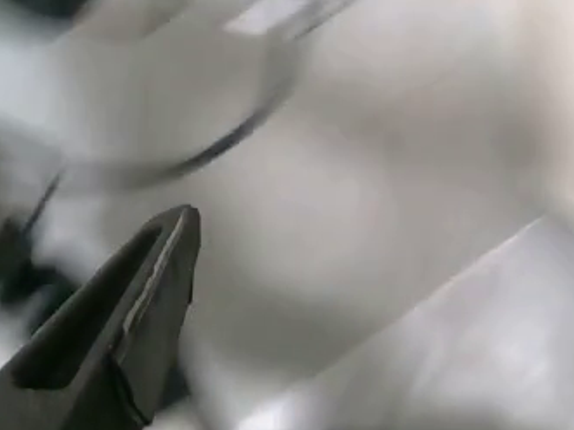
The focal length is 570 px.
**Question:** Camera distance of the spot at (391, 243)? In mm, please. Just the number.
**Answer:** 769

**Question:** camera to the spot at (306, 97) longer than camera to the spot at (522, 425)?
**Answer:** No

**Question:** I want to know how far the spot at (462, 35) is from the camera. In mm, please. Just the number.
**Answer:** 619

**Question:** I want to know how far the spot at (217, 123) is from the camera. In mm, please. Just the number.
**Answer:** 607

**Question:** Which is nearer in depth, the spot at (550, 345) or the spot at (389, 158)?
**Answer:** spot at (389, 158)

